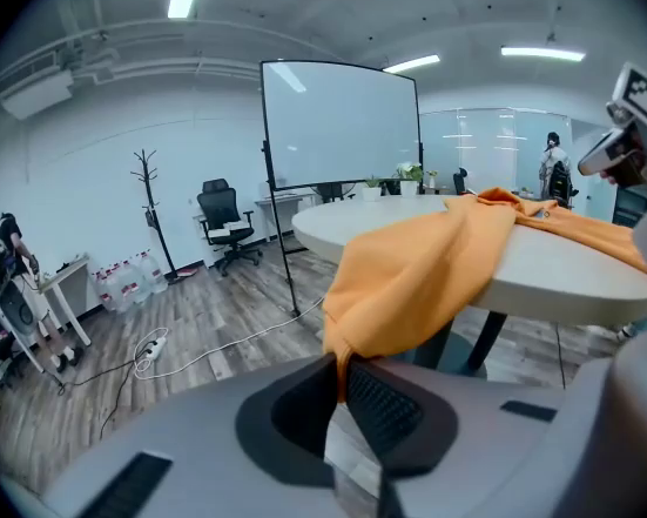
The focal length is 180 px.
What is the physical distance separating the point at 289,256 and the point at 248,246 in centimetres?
105.3

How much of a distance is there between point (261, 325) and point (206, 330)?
1.518ft

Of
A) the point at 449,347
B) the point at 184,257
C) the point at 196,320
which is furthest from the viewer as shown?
the point at 184,257

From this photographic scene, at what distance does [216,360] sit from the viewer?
36.04 inches

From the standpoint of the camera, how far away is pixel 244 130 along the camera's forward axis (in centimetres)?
239.7

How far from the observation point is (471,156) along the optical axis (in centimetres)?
257.1

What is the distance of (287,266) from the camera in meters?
1.32

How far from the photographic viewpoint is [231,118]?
221.0 centimetres

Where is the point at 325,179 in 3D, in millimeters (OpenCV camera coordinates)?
(11, -555, 1176)

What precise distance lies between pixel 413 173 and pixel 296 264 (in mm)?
1663

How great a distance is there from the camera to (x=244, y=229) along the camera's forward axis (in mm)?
2121

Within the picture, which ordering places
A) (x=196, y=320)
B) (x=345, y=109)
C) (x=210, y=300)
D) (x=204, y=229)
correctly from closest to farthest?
(x=345, y=109), (x=196, y=320), (x=210, y=300), (x=204, y=229)

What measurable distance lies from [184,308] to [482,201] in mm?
2121

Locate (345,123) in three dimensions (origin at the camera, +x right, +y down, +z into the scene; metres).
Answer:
(0.139, -0.942, 1.062)

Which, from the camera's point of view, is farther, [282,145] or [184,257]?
[184,257]

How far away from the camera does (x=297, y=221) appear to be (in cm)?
36.3

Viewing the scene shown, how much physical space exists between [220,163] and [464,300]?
310.3 cm

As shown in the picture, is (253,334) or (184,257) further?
(184,257)

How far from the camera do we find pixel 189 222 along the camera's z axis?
7.108 ft

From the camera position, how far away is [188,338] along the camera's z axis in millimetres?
1091

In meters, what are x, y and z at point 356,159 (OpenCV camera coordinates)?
(0.227, -0.723, 1.172)

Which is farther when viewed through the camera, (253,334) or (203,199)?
(203,199)

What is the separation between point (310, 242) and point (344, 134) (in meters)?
1.20
